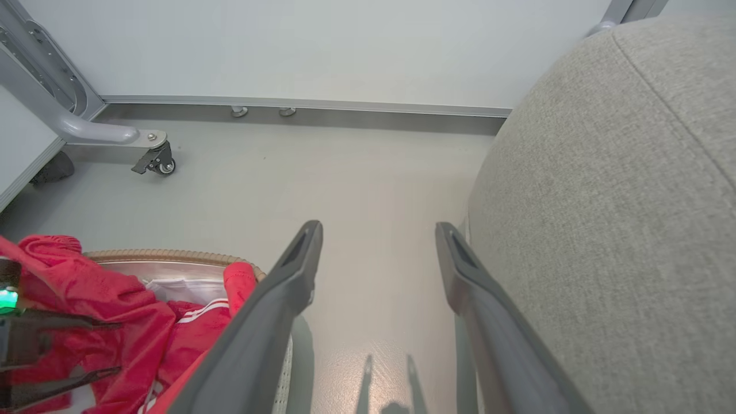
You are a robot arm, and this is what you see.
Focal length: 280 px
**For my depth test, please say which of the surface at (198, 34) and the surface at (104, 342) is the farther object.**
surface at (198, 34)

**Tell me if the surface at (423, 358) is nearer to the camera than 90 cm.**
yes

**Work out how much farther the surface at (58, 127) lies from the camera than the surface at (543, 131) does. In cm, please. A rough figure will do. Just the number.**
29

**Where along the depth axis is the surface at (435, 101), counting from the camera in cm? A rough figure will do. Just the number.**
52

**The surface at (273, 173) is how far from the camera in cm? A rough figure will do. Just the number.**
54

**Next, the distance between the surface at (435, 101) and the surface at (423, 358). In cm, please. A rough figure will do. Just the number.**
43

